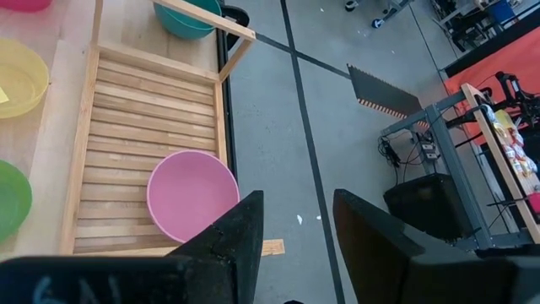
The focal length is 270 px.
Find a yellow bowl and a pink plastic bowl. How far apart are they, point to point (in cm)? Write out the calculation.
Yellow bowl: at (23, 67), depth ≈ 40.8 cm
Pink plastic bowl: at (191, 190), depth ≈ 48.0 cm
Difference in the image plane ≈ 30.7 cm
Depth difference = 48.0 - 40.8 = 7.2 cm
Distance = √(difference in the image plane² + depth difference²) = √(30.7² + 7.2²) = 31.5 cm
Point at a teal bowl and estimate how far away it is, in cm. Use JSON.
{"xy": [184, 26], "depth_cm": 56.2}
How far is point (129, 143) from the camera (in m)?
0.47
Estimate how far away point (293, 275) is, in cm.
154.7
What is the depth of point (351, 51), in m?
3.10
